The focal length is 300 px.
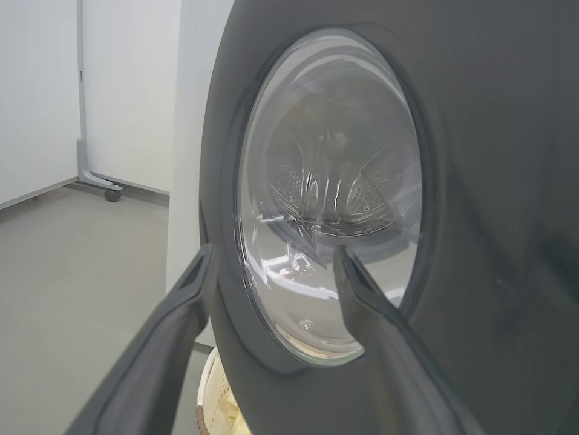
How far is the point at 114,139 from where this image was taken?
1.073m

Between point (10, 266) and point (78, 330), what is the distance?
0.320 meters

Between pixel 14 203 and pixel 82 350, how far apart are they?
2.124 feet

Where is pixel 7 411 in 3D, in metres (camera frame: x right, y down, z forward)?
(-0.456, 0.316, 0.443)

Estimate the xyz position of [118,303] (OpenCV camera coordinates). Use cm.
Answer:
(-41.4, 21.0, 70.0)

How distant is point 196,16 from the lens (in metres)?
0.386

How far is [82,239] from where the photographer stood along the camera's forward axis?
888 millimetres

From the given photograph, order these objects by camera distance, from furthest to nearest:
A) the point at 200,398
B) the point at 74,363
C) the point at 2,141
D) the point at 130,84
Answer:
the point at 130,84 > the point at 2,141 > the point at 74,363 > the point at 200,398

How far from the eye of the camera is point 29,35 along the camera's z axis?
0.785 metres

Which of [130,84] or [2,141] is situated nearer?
[2,141]

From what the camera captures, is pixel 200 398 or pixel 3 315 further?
pixel 3 315

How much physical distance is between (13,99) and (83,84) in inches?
10.20

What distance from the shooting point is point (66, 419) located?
0.458 m

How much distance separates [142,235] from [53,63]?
624mm

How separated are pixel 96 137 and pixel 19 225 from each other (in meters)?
0.401

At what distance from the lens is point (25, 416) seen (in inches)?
17.54

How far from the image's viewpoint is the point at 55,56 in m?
0.882

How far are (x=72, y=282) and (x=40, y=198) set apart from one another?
0.552 metres

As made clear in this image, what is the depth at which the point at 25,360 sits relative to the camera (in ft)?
1.720

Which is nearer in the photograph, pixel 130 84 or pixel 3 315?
pixel 3 315

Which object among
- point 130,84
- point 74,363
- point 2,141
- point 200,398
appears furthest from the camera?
point 130,84

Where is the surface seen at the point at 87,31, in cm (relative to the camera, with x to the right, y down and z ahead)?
(-68.2, -63.0, 93.6)

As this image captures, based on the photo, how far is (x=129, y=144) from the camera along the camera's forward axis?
107.2 cm
